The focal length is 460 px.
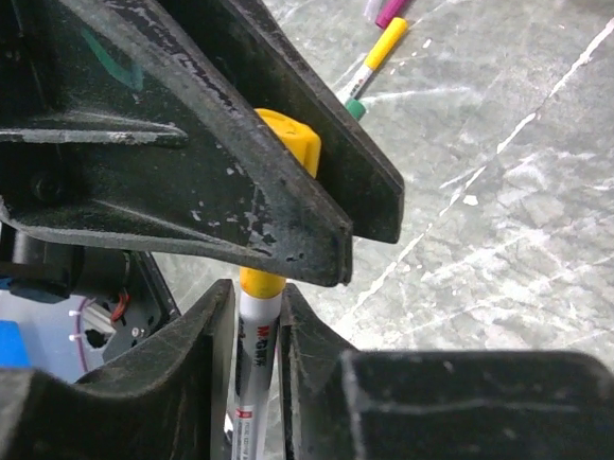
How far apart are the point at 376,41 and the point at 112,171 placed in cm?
32.9

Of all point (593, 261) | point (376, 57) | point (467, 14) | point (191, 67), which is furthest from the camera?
point (376, 57)

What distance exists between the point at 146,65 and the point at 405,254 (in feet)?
0.875

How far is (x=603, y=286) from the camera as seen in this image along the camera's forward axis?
0.821 feet

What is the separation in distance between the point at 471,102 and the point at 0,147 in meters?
0.293

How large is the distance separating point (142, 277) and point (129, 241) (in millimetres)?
415

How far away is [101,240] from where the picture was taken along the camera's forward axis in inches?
3.81

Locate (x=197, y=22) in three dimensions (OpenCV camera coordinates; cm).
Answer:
(-2.3, -4.3, 9.5)

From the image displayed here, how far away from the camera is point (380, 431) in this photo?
32 millimetres

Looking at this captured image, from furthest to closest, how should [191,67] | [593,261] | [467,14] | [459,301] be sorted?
[467,14], [459,301], [593,261], [191,67]

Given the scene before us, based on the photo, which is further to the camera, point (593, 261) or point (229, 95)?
point (593, 261)

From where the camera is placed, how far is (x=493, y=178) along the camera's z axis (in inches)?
11.73

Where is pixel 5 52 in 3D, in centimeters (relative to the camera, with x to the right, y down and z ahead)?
(-6.2, -3.7, 9.0)

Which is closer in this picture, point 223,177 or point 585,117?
point 223,177

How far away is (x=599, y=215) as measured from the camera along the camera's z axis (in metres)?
0.259

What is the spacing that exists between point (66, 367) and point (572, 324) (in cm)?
54.9

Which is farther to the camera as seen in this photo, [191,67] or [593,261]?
[593,261]

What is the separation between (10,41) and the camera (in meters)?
0.090

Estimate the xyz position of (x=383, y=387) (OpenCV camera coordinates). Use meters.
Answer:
(0.005, 0.011, 0.034)

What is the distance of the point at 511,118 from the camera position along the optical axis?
0.299m

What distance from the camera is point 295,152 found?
0.085 m

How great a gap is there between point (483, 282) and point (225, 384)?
20.7cm

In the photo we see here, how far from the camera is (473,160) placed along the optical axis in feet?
1.011
